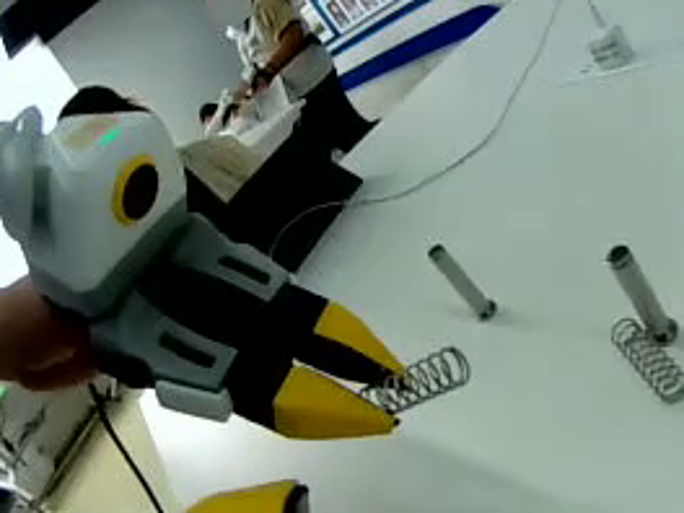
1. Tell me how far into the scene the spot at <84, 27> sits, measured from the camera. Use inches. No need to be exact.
155 in
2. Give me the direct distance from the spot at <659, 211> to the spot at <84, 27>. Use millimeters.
4772 mm
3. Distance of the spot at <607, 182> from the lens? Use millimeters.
349 mm
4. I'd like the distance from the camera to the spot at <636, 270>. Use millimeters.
205 mm
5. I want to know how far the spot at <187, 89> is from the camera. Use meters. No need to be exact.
4.39 m
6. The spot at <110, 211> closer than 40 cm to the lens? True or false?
True
